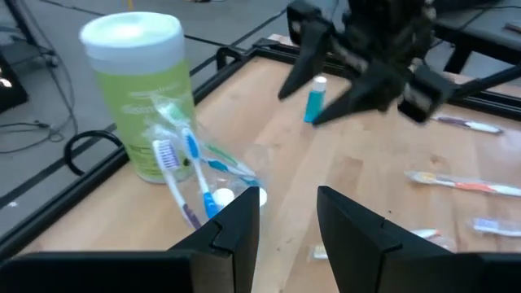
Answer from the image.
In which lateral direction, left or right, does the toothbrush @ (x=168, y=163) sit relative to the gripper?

left

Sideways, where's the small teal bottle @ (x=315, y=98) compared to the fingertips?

8.6 centimeters to the right

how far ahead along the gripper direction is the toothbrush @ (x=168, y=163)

12.1 centimeters

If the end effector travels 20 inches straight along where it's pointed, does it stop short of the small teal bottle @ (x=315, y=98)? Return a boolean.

false

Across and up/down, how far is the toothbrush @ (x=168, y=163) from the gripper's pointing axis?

9.5 centimeters to the left, 3.7 centimeters down

